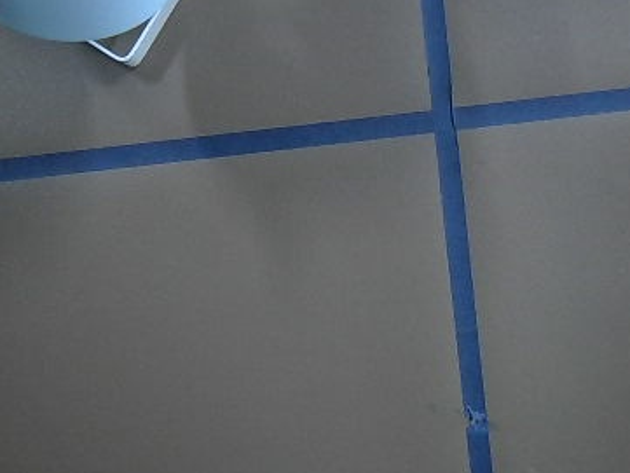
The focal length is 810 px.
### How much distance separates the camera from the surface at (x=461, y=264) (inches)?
14.0 inches

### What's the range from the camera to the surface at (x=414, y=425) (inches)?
14.1 inches

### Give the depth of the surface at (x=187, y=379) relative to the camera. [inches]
14.2 inches

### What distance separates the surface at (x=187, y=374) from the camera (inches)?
14.2 inches

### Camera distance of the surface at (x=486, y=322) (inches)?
14.0 inches

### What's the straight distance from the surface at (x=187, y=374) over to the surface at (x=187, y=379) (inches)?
0.1 inches

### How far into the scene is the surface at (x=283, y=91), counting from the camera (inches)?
14.0 inches

